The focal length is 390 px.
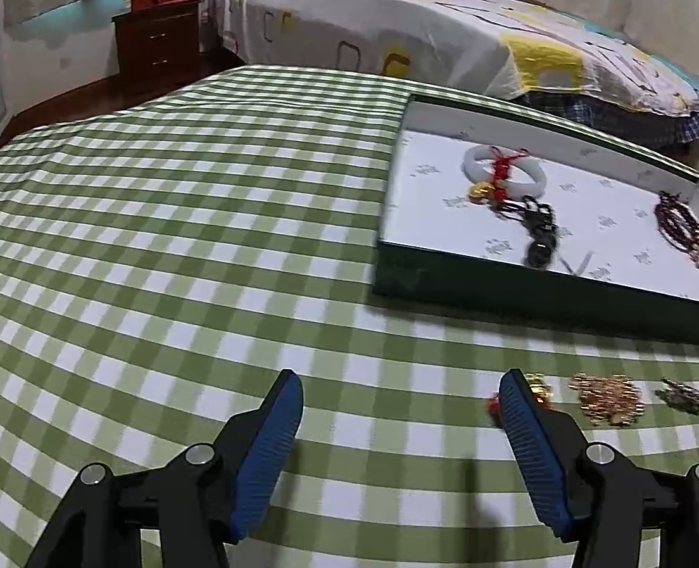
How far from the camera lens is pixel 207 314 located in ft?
0.59

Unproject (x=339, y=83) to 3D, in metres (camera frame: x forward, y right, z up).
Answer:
(0.466, -0.019, 0.262)

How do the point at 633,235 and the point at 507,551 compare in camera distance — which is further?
the point at 633,235

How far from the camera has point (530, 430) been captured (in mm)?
85

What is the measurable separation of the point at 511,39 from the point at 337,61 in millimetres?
470

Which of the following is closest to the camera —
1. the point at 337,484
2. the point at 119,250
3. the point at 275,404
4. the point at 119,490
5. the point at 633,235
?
the point at 119,490

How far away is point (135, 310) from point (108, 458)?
7.8cm

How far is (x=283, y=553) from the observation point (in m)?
0.11

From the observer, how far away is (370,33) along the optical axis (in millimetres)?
683

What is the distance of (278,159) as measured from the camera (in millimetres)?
282

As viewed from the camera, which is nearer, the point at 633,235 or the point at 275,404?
the point at 275,404

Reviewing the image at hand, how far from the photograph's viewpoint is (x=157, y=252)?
0.21 m

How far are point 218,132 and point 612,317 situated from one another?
32.7 cm

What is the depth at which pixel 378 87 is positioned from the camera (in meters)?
0.46

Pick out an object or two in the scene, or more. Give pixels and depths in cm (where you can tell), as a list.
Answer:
- green checked cloth (149, 265): 20.1 cm
- charm (539, 388)
- nightstand (159, 40): 151.9 cm
- tray (561, 302): 17.3 cm
- bed (434, 30): 54.7 cm

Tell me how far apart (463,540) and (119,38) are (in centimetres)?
219.0

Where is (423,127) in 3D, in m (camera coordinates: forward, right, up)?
(0.325, 0.064, 0.140)

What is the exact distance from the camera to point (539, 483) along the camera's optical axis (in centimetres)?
7.4
